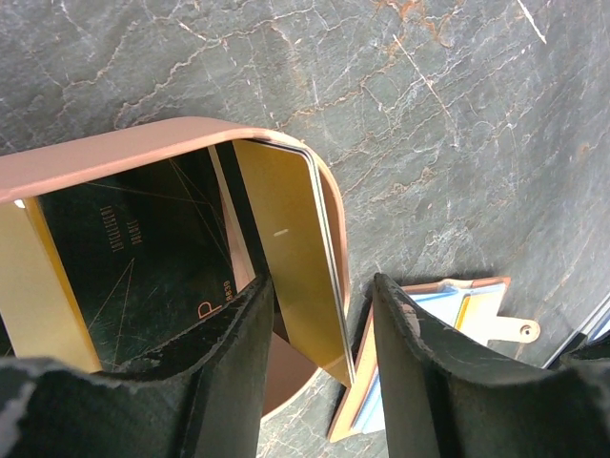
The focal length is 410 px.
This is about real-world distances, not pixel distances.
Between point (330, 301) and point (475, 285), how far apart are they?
0.186 meters

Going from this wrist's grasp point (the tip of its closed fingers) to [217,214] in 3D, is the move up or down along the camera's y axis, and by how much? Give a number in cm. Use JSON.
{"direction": "up", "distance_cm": 2.5}

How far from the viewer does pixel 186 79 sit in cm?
13.6

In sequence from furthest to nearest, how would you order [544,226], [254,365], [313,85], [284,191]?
[544,226], [313,85], [284,191], [254,365]

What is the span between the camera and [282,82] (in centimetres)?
15.7

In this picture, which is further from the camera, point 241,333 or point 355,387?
point 355,387

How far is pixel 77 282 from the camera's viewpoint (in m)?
0.135

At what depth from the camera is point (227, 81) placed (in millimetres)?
144

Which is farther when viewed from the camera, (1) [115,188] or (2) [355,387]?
(2) [355,387]

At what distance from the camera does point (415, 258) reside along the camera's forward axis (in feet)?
0.800

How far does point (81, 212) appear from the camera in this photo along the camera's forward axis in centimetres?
12.9

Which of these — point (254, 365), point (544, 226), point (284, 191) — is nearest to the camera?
point (254, 365)

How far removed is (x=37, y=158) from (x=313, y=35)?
10.4cm

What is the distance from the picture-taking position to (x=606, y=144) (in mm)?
378

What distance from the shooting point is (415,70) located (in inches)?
7.69

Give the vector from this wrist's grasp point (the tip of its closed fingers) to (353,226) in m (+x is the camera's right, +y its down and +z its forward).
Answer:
(0.018, -0.020, 0.054)

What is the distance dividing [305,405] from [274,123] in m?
0.154

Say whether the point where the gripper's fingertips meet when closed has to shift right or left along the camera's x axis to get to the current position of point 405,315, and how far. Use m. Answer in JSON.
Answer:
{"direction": "right", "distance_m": 0.018}

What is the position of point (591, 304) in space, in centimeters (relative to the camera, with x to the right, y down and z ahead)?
(37.8, 10.0, 51.9)

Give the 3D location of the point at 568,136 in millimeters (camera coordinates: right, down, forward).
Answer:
(214, -75, 321)

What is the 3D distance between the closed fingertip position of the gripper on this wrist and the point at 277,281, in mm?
16

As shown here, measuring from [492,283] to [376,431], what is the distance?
0.134 metres

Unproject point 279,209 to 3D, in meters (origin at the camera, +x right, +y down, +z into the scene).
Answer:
(-0.008, -0.006, 0.132)

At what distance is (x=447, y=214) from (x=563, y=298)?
290 millimetres

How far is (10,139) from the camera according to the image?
0.375 ft

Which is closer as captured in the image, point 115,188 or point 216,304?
point 115,188

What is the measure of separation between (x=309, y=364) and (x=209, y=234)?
0.063 m
